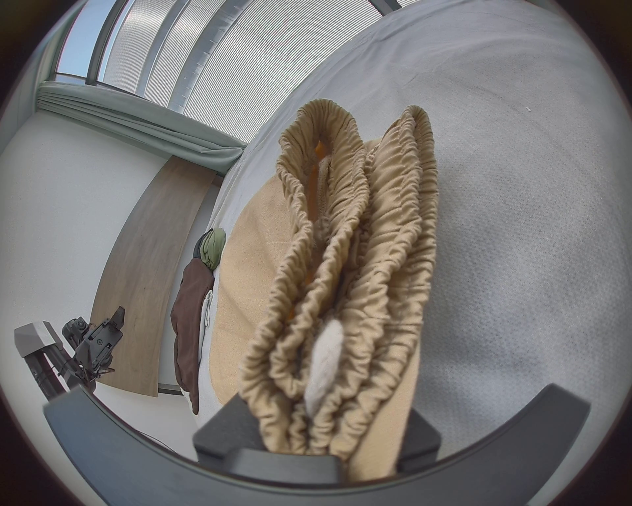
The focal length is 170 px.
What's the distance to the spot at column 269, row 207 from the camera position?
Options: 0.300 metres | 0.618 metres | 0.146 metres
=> 0.146 metres
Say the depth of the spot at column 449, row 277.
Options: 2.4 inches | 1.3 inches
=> 2.4 inches
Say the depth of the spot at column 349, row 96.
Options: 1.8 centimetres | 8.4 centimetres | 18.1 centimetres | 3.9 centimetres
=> 18.1 centimetres
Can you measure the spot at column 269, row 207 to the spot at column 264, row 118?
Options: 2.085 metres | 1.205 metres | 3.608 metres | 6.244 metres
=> 1.205 metres
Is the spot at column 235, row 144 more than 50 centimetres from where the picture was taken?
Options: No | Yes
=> Yes
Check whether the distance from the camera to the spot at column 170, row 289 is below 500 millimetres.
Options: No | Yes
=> No
